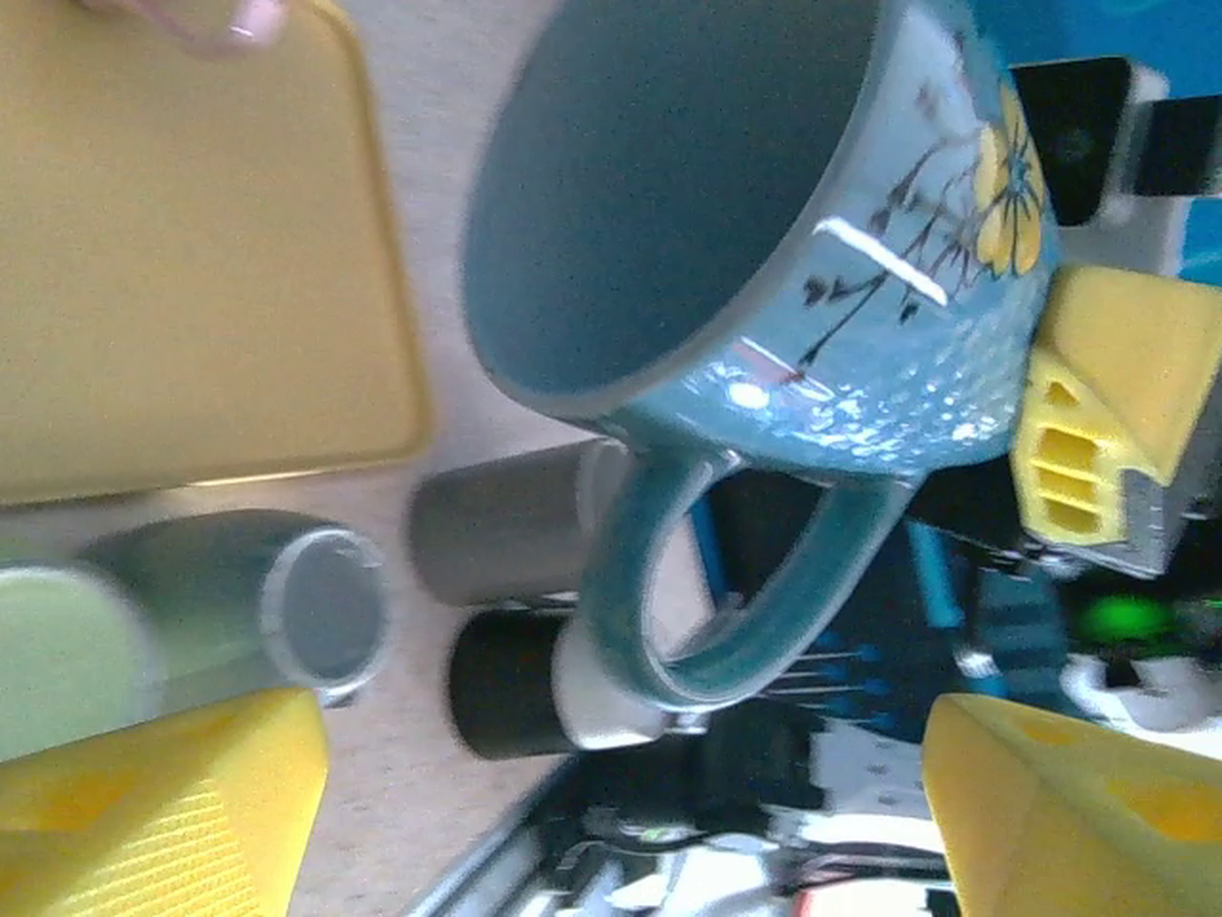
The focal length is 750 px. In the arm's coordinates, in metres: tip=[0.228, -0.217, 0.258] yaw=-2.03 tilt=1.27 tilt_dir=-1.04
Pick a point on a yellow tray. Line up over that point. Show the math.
Yellow tray: pixel (205, 310)
Where the gripper would land: left of the picture
Offset right in the picture ~ 0.050 m
Offset up in the picture ~ 0.189 m
Picture right, in the arm's axes = (cos(yaw), sin(yaw)) = (cos(-2.03), sin(-2.03)) = (-0.443, -0.896)
Picture up, in the arm's axes = (-sin(yaw), cos(yaw)) = (0.896, -0.443)
Move = offset right * picture right + offset up * picture up = 0.050 * (-0.443, -0.896) + 0.189 * (0.896, -0.443) = (0.147, -0.129) m
Target = tip + move = (0.228, -0.217) + (0.147, -0.129) = (0.375, -0.346) m
Length of the move = sqrt(0.147**2 + (-0.129)**2) = 0.196 m
Lined up before moving (within 0.02 m)? 0.196 >= 0.02, so no
